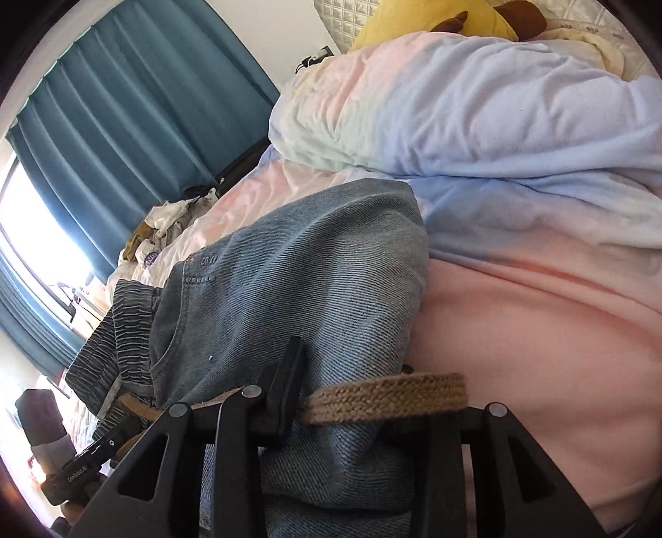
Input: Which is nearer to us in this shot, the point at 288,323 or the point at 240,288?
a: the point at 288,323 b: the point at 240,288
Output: a: the point at 288,323
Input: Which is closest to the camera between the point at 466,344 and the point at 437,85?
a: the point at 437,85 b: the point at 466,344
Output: b: the point at 466,344
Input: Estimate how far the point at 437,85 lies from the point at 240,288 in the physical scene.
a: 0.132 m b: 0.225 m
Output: b: 0.225 m
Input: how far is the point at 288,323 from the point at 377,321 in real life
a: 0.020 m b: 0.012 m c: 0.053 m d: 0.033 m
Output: c: 0.053 m
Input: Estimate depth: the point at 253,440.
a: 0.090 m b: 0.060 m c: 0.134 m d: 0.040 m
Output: b: 0.060 m
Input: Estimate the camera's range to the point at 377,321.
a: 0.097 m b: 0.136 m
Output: a: 0.097 m
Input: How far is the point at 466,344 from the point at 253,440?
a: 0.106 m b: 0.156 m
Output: a: 0.106 m
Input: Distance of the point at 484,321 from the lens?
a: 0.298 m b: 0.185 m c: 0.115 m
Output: c: 0.115 m
